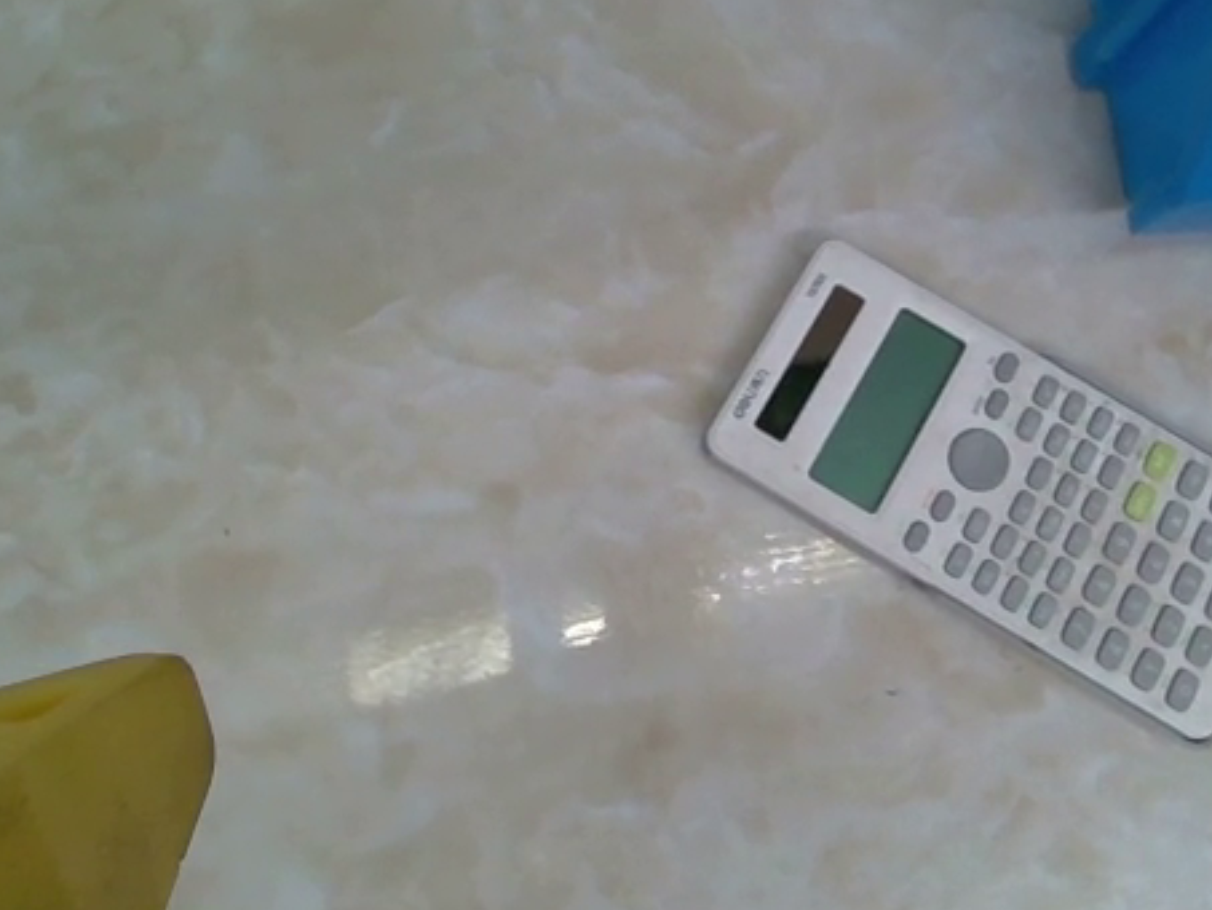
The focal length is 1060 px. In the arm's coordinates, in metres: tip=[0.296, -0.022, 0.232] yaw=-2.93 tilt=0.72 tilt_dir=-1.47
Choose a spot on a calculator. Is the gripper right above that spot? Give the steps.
Calculator: at (1007, 491)
Where the gripper would land: (657, 650)
Error right in the picture ~ 0.102 m
Error up in the picture ~ 0.046 m
Picture right, in the arm's axes = (cos(yaw), sin(yaw)) = (cos(-2.93), sin(-2.93)) = (-0.978, -0.210)
Picture up, in the arm's axes = (-sin(yaw), cos(yaw)) = (0.210, -0.978)
Move = error right * picture right + error up * picture up = 0.102 * (-0.978, -0.210) + 0.046 * (0.210, -0.978) = (-0.090, -0.066) m
New position = tip + move = (0.296, -0.022) + (-0.090, -0.066) = (0.206, -0.088) m
Length of the move = sqrt((-0.090)**2 + (-0.066)**2) = 0.112 m
Lined up (within 0.02 m)? 0.112 >= 0.02, so no
